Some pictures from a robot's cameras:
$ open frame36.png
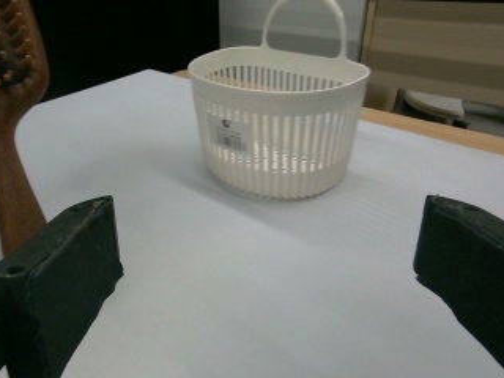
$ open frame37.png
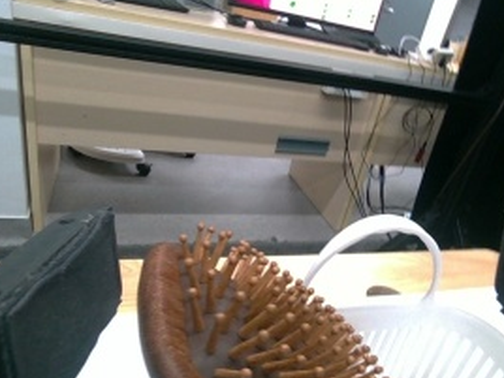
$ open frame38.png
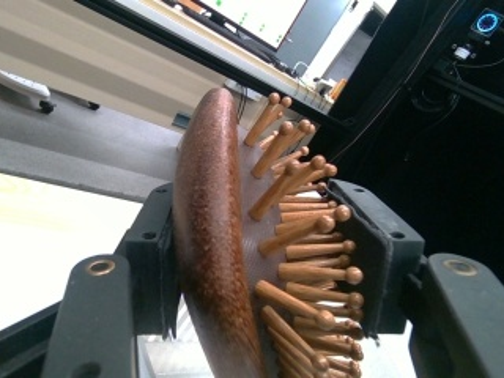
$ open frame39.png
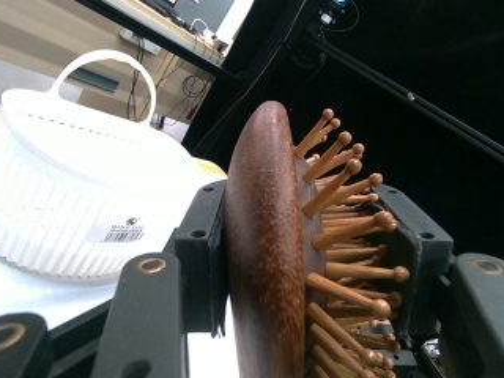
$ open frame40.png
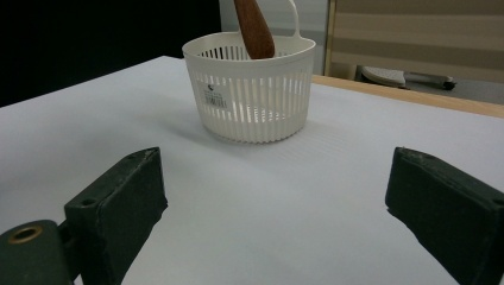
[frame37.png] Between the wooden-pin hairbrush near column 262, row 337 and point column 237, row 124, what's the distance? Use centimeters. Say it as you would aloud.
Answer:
One hundred thirty-three centimetres.
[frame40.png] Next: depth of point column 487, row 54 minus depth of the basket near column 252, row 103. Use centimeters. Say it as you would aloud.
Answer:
Eighty centimetres.
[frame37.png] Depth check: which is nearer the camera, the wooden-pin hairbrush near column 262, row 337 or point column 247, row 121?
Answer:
The wooden-pin hairbrush near column 262, row 337.
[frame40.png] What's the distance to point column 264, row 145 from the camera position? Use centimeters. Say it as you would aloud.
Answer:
Thirty centimetres.
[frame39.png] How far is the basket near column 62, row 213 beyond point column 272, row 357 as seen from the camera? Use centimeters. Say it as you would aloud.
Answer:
Seventeen centimetres.
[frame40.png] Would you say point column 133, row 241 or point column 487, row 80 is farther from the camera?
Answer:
Point column 487, row 80.
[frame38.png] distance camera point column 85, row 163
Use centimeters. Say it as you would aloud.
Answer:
One hundred forty-four centimetres.
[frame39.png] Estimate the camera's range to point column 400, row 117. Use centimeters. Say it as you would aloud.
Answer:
One hundred twenty-six centimetres.
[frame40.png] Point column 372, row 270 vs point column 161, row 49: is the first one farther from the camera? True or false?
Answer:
False.
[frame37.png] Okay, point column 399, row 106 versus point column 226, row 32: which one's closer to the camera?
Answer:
Point column 226, row 32.
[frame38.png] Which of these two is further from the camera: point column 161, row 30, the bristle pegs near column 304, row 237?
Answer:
Point column 161, row 30.
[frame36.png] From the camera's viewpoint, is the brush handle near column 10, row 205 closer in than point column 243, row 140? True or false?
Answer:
True.
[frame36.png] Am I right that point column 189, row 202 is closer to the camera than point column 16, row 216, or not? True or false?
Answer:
False.
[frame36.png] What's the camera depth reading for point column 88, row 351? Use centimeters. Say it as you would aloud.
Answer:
Nineteen centimetres.
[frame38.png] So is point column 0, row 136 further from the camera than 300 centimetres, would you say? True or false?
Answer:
False.
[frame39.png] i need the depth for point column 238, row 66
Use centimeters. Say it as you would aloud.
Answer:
One hundred forty-eight centimetres.
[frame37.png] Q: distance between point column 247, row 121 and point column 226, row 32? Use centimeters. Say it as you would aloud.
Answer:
Thirty centimetres.
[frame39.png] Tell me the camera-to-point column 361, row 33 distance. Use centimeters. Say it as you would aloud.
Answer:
One hundred forty-one centimetres.
